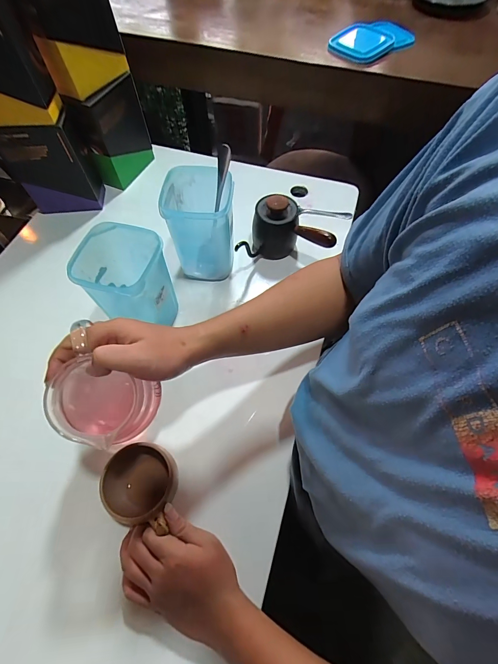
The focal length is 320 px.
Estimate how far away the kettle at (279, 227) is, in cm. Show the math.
Endpoints: (235, 245), (335, 245)
Actual size ≈ 16.7 cm
Size in pixels = 335 − 235 = 100 px
Distance = focal length × actual size / size in pixels = 320 × 16.7 / 100 = 53.4 cm
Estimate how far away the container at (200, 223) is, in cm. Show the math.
Endpoints: (196, 165), (196, 280)
Actual size ≈ 18.0 cm
Size in pixels = 280 − 165 = 115 px
Distance = focal length × actual size / size in pixels = 320 × 18.0 / 115 = 50.1 cm
